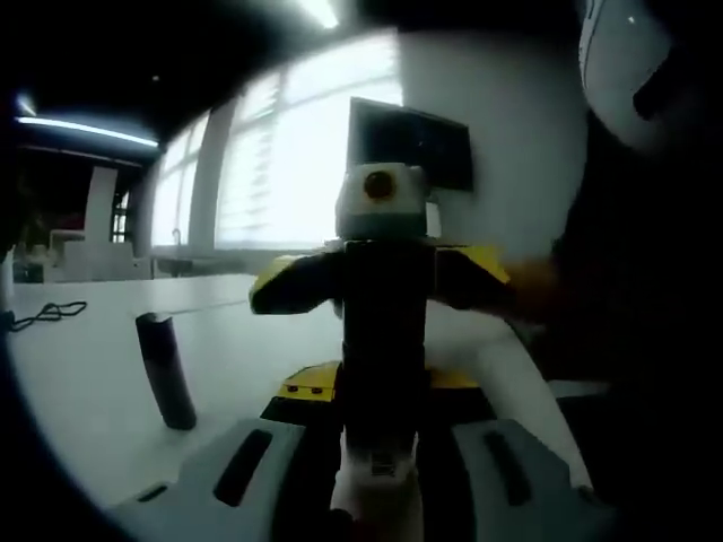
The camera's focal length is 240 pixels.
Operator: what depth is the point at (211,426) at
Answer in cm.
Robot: 11.7cm
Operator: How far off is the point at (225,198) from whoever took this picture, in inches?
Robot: 70.7in
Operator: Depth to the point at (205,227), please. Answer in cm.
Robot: 192.5cm
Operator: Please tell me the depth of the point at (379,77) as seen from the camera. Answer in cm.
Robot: 127.5cm
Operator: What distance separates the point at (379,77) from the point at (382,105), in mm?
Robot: 698mm
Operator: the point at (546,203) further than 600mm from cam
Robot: yep
